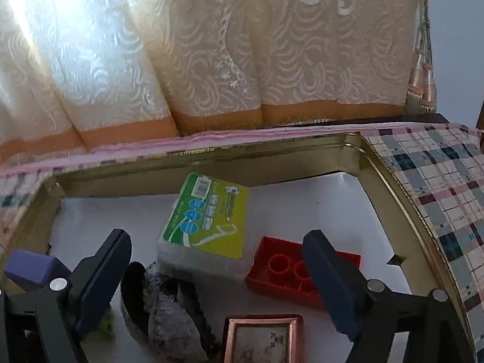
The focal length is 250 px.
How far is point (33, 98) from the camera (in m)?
0.262
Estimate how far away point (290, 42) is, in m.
0.227
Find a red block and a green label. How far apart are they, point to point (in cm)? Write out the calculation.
Red block: at (277, 273), depth ≈ 13.1 cm
Green label: at (207, 219), depth ≈ 14.5 cm
Offset across the image ≈ 5.0 cm
Depth offset = 14.5 - 13.1 = 1.4 cm
Straight-line distance = √(offset across the image² + depth offset²) = √(5.0² + 1.4²) = 5.2 cm
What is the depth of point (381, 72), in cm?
24.3
